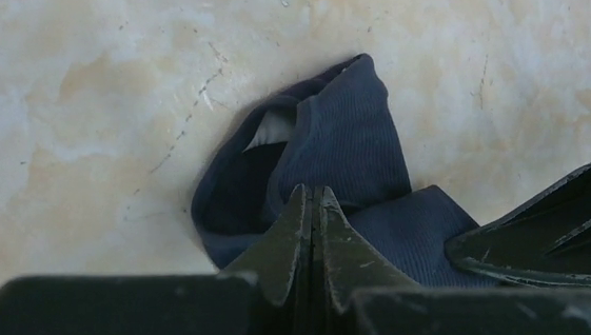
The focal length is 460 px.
pixel column 401, row 154 distance from viewpoint: 8.7 inches
nearest to cam (pixel column 60, row 223|pixel column 378, row 25): Pixel column 60, row 223
pixel column 283, row 143 depth from viewpoint: 7.6 inches
pixel column 123, row 265 depth estimate: 6.7 inches
camera-to-pixel column 83, row 99 distance: 6.3 inches
pixel column 123, row 265 ↔ pixel column 60, row 223 distance: 1.0 inches
camera range to pixel column 99, row 252: 6.5 inches
